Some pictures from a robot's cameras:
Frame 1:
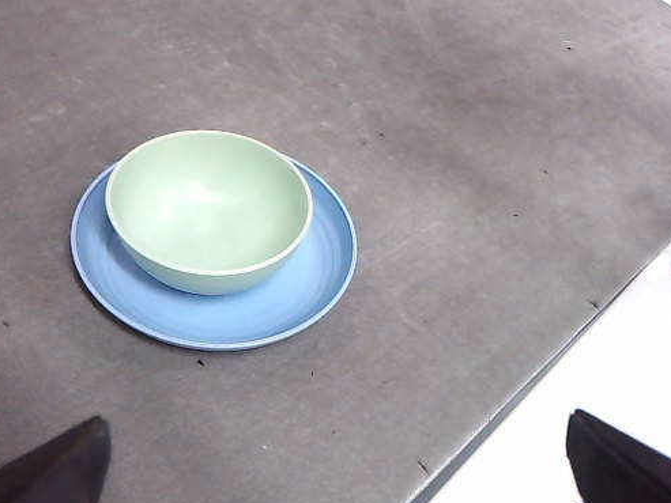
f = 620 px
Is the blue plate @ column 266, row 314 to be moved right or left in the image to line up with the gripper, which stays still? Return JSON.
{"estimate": "right"}
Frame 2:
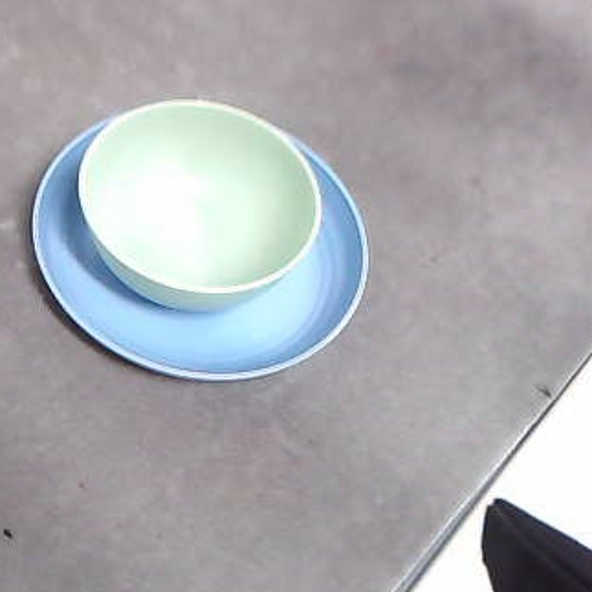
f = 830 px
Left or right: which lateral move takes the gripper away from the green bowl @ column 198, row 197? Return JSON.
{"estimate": "left"}
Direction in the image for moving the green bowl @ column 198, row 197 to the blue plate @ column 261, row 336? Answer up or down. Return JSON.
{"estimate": "down"}
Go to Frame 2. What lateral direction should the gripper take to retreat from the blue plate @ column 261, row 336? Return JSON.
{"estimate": "left"}
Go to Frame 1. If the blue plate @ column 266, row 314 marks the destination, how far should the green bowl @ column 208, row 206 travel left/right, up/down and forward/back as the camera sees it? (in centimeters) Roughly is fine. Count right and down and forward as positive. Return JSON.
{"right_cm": 5, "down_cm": 8, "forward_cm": -5}
